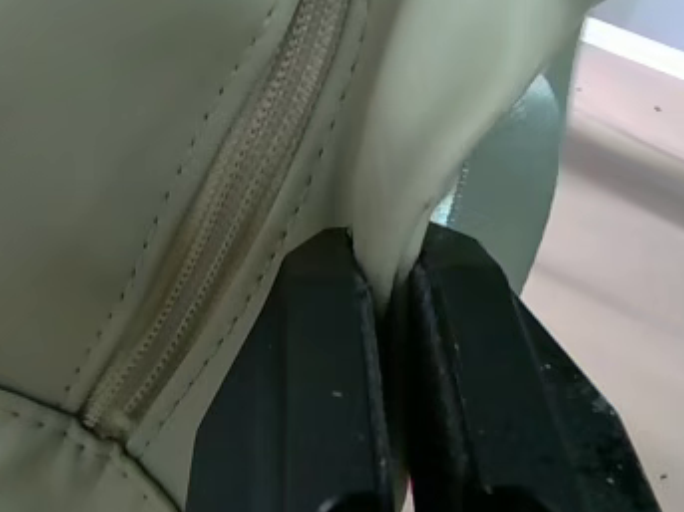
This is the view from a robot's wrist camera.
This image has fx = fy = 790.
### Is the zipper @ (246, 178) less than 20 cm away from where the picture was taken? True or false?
True

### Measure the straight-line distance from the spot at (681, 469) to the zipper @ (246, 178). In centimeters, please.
Roughly 22.5 cm in a straight line.

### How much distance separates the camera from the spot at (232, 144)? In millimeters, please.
Around 102 mm.

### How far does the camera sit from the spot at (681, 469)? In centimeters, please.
Estimated at 27.0 cm.

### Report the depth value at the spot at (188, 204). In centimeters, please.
Its depth is about 10.5 cm.

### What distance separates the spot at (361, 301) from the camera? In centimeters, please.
Approximately 7.2 cm.

